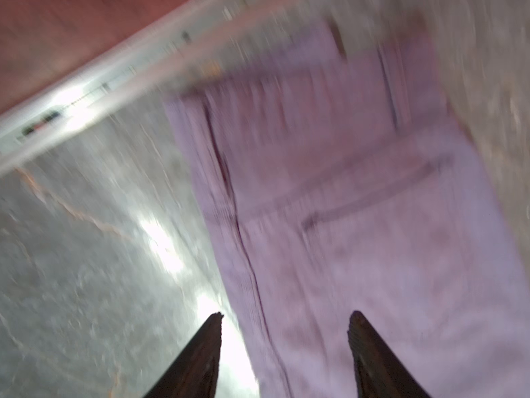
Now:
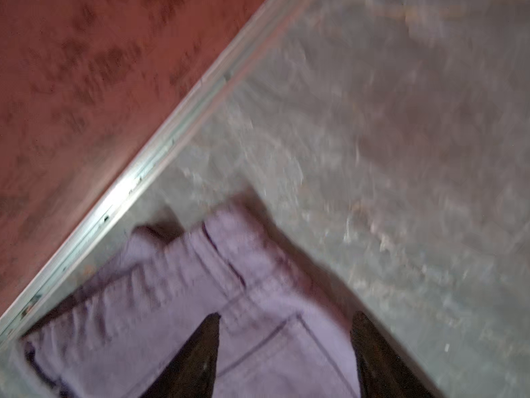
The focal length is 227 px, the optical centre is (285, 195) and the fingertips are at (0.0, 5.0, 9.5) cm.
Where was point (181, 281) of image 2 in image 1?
[361, 94]
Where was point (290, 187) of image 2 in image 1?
[460, 45]
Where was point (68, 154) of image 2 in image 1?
out of view
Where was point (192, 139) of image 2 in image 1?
out of view
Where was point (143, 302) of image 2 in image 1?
[322, 103]
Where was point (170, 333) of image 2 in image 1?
[344, 142]
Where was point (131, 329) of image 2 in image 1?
[309, 125]
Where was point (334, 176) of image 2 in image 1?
[499, 48]
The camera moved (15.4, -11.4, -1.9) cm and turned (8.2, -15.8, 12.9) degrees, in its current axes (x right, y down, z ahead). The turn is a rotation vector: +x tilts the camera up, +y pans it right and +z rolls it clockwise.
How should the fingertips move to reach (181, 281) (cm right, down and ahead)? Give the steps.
Same point in image 1: (361, 94)
Lens distortion: small
With the camera's turn undone = (361, 94) rotated by (-8.2, 15.8, -12.9) degrees = (408, 99)
Disparity in x = 408 − 181 = 227 px
Pixels from centre = 408 − 285 = 123 px
Depth = (focal length × move right − pixels from centre × move ahead) ÷ disparity = (227 × 15.4 − 123 × (-1.9)) ÷ 227 = (3495.8 − (-233.7)) ÷ 227 = 3729.5 ÷ 227 = 16.4 cm
Right of the camera ≈ -7.5 cm
Down from the camera ≈ 5.8 cm
Offset = (right, down, depth) − fingertips = (-7.5, 5.8, 16.4) − (0.0, 5.0, 9.5) = (-7.5, 0.8, 6.9) cm
If I closed now, would that point be between the fingertips? no
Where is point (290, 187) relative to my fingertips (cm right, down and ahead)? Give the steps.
Same point in image 1: (460, 45)
Lens distortion: small
With the camera's turn undone = (460, 45) rotated by (-8.2, 15.8, -12.9) degrees = (513, 9)
Disparity in x = 513 − 290 = 223 px
Pixels from centre = 513 − 285 = 228 px
Depth = (focal length × move right − pixels from centre × move ahead) ÷ disparity = (227 × 15.4 − 228 × (-1.9)) ÷ 223 = (3495.8 − (-433.2)) ÷ 223 = 3929 ÷ 223 = 17.6 cm
Right of the camera = (x − centre x) × depth ÷ focal length = (290 − 285) × 17.6 ÷ 227 = 0.4 cm
Down from the camera = (y − centre y) × depth ÷ focal length = (187 − 195) × 17.6 ÷ 227 = -0.6 cm
Offset = (right, down, depth) − fingertips = (0.4, -0.6, 17.6) − (0.0, 5.0, 9.5) = (0.4, -5.6, 8.1) cm
If I closed now, would that point be between the fingertips? no
